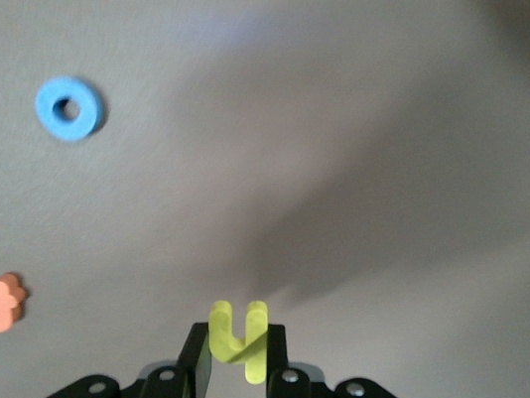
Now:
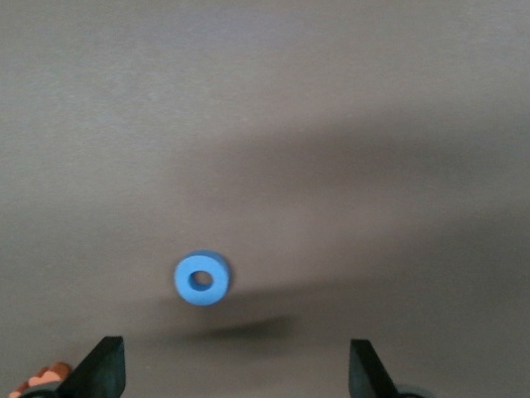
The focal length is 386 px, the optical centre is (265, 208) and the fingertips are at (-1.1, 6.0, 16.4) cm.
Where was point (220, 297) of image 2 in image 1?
[87, 133]
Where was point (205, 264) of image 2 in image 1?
[73, 90]
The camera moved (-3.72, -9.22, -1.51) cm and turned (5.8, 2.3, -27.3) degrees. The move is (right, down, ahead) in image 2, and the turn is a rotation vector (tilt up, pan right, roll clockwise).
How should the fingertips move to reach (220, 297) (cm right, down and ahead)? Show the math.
Match in image 1: (87, 133)
Lens distortion: small
With the camera's turn undone = (87, 133) rotated by (-5.8, -2.3, 27.3) degrees = (118, 95)
Parallax in y = 95 - 297 = -202 px
Pixels from centre = 95 - 208 = -113 px
Depth = (focal length × move down - pixels from centre × move ahead) / parallax = (386 × (-9.22) - (-113) × (-1.51)) / (-202) = (-3558.92 - 170.63) / (-202) = -3729.55 / (-202) = 18.5 cm
Right of the camera = (x - centre x) × depth / focal length = (220 - 265) × 18.5 / 386 = -2.2 cm
Down from the camera = (y - centre y) × depth / focal length = (297 - 208) × 18.5 / 386 = 4.3 cm
Offset = (right, down, depth) - fingertips = (-2.2, 4.3, 18.5) - (-1.1, 6.0, 16.4) = (-1.1, -1.7, 2.1) cm
Between the fingers? no
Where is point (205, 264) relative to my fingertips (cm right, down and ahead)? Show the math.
Match in image 1: (73, 90)
Lens distortion: small
With the camera's turn undone = (73, 90) rotated by (-5.8, -2.3, 27.3) degrees = (127, 52)
Parallax in y = 52 - 264 = -212 px
Pixels from centre = 52 - 208 = -156 px
Depth = (focal length × move down - pixels from centre × move ahead) / parallax = (386 × (-9.22) - (-156) × (-1.51)) / (-212) = (-3558.92 - 235.56) / (-212) = -3794.48 / (-212) = 17.9 cm
Right of the camera = (x - centre x) × depth / focal length = (205 - 265) × 17.9 / 386 = -2.8 cm
Down from the camera = (y - centre y) × depth / focal length = (264 - 208) × 17.9 / 386 = 2.6 cm
Offset = (right, down, depth) - fingertips = (-2.8, 2.6, 17.9) - (-1.1, 6.0, 16.4) = (-1.7, -3.4, 1.5) cm
Between the fingers? no
